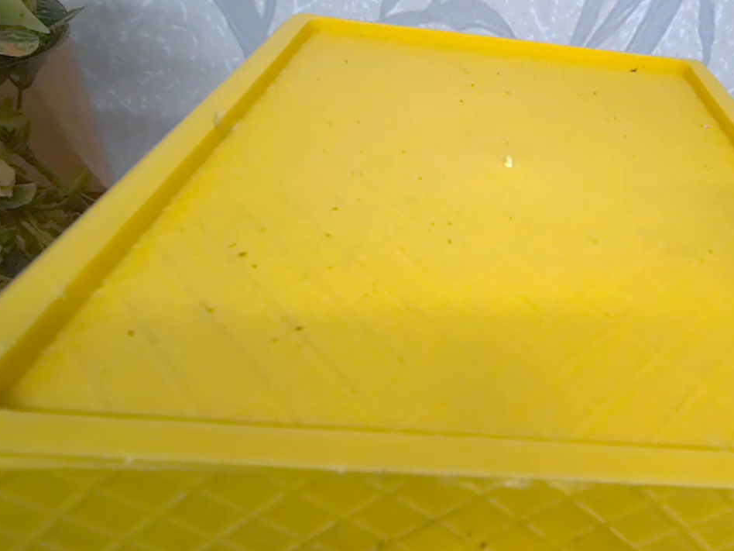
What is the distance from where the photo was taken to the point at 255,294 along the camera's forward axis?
0.368ft

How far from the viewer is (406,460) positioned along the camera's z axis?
76 mm

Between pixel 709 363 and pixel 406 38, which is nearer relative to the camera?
pixel 709 363

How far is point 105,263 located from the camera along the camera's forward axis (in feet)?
0.39

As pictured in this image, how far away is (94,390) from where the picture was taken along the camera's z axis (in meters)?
0.10

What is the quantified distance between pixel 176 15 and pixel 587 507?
0.56 m

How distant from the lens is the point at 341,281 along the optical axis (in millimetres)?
114

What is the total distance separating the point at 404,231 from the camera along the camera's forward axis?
0.416ft

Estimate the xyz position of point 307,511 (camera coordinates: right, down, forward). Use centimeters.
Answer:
(-0.8, 3.4, 8.3)

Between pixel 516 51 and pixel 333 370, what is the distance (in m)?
0.17

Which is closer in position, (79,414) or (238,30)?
(79,414)

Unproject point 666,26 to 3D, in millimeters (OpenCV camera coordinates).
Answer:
(300, -237, 481)

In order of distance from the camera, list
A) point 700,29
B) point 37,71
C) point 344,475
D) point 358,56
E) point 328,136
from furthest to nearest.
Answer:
point 700,29, point 37,71, point 358,56, point 328,136, point 344,475

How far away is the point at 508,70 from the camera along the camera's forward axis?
205 mm

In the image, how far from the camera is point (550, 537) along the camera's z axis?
7.8 cm

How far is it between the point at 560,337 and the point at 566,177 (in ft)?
0.21

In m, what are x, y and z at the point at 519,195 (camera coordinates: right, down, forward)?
(0.042, -0.020, 0.137)

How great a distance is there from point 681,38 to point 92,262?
0.57m

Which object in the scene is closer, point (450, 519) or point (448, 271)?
point (450, 519)

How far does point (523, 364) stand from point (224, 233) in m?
0.07

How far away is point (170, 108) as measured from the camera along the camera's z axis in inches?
22.89

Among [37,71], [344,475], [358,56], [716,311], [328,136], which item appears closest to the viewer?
[344,475]
